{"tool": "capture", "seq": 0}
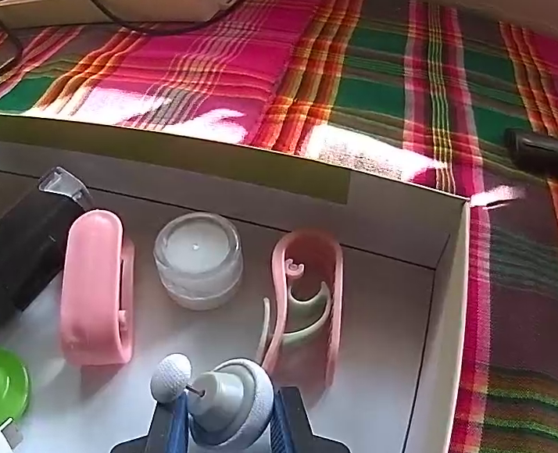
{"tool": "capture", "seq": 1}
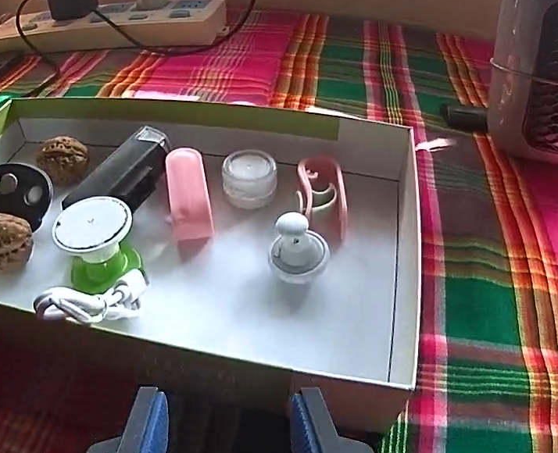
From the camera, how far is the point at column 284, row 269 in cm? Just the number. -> 19.6
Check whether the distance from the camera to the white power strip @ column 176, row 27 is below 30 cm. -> no
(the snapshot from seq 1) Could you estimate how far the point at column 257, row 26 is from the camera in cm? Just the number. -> 44.8
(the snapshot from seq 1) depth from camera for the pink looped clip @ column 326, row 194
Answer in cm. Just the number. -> 22.8
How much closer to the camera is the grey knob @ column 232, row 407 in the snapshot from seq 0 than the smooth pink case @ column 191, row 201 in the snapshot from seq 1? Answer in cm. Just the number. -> 10.6
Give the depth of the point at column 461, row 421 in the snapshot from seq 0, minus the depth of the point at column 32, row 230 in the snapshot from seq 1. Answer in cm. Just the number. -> -8.8
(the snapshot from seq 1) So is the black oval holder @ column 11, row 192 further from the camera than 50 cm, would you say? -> no
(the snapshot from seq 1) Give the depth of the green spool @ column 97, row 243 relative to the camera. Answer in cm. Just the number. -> 17.4
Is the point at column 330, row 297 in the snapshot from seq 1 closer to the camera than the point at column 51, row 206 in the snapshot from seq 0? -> no
